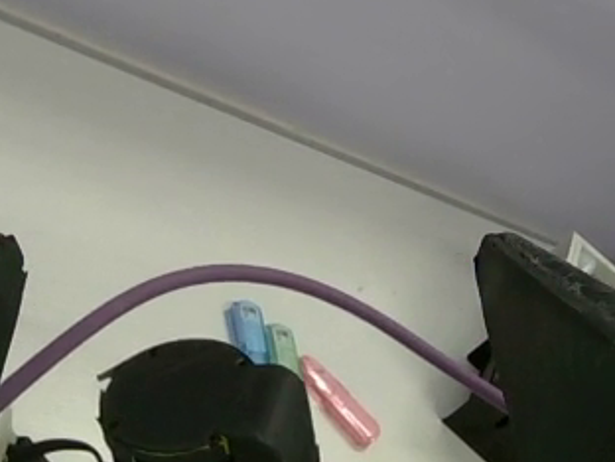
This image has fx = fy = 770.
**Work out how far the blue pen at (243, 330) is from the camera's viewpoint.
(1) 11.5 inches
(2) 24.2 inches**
(2)

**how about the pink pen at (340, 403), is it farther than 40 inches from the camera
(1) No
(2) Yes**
(1)

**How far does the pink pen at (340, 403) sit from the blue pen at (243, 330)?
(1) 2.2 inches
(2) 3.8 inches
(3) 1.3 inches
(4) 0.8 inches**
(2)

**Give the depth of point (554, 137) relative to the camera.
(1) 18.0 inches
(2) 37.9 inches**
(2)

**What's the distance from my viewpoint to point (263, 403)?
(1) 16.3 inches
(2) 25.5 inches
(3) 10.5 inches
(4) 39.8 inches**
(3)

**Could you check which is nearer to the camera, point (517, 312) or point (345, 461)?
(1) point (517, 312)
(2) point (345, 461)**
(1)

